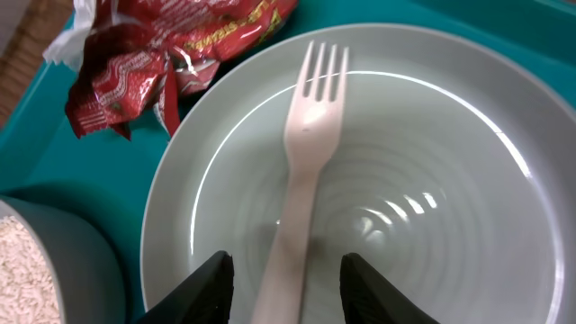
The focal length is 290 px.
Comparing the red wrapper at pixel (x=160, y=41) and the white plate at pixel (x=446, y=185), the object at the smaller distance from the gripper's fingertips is the white plate.
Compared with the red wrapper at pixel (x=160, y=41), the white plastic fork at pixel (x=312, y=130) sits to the right in the photo.
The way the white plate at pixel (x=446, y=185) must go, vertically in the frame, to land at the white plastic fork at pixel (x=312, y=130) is up.
